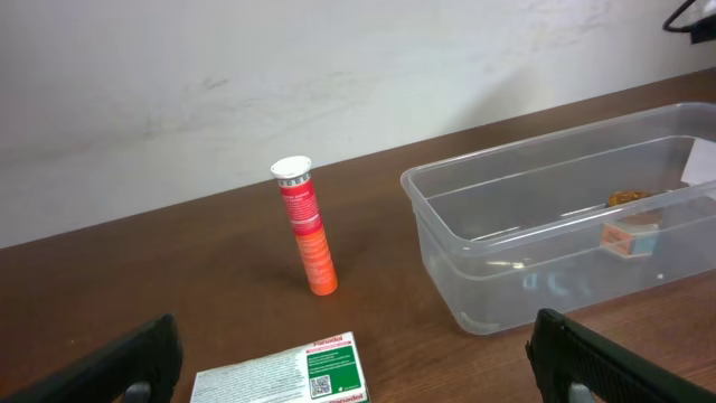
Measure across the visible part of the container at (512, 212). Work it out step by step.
Actual size: about 16.2 cm
Edge pixels: (555, 133), (599, 301)
Size in pixels = sqrt((599 - 555)^2 + (301 - 133)^2) = 174 px
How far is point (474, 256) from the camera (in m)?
0.238
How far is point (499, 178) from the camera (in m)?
0.362
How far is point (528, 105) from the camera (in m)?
0.689
